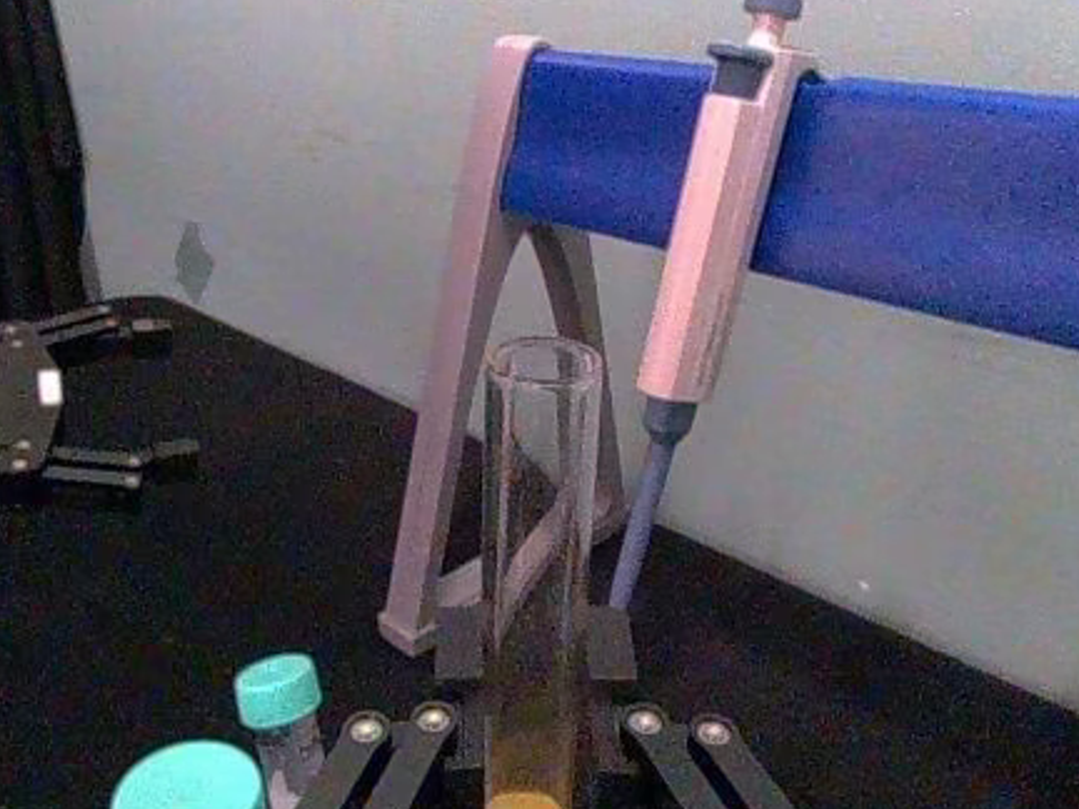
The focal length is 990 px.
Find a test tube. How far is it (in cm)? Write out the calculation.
Location: (518, 500)
Edge pixels: (482, 583), (584, 589)
Span in the image = √((584 − 482)² + (589 − 583)²) = 102 px
Physical span ≈ 1.4 cm
Depth = focal length × physical span / span in the image = 990 × 1.4 / 102 = 13.6 cm
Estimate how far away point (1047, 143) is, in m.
0.27
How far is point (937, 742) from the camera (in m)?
0.40
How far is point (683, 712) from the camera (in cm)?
41.8
